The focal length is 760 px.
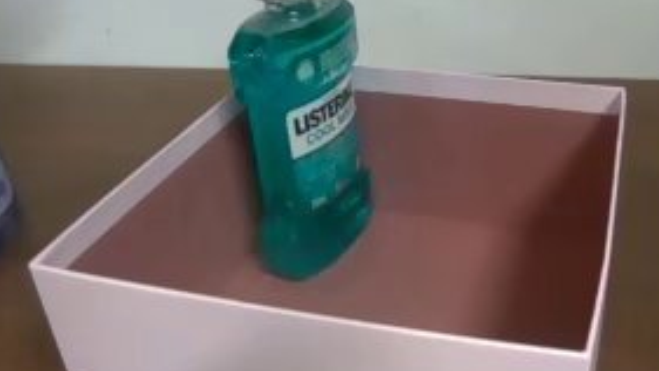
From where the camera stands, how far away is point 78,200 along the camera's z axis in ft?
1.655

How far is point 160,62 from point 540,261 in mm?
420

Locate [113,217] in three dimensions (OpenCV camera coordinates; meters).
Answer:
(-0.080, 0.011, 0.307)

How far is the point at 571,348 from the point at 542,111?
118 millimetres

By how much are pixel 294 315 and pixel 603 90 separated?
0.205 meters

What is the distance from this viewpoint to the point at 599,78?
59.9cm

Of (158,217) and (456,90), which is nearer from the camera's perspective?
(158,217)

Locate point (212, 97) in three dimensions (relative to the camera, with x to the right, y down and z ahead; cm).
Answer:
(-9.0, -7.1, 62.7)

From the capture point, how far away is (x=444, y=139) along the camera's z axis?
40.9 centimetres

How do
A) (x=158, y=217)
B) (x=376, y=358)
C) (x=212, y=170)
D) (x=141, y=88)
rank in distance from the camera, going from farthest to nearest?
(x=141, y=88), (x=212, y=170), (x=158, y=217), (x=376, y=358)

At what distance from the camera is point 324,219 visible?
39.7 cm

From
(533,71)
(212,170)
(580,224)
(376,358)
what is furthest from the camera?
(533,71)

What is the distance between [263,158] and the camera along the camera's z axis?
14.71 inches

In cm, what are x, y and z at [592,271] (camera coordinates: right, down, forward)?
(13.7, 4.5, 38.4)

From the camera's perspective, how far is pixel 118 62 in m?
0.705

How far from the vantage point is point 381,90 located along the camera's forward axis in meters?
0.405

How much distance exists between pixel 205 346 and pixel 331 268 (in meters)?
0.156

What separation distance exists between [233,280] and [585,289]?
0.182m

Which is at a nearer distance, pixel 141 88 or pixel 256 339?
pixel 256 339

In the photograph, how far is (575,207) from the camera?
40.3 centimetres

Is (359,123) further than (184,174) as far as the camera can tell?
Yes

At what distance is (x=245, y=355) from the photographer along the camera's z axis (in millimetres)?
258

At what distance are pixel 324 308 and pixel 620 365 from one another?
0.474 ft
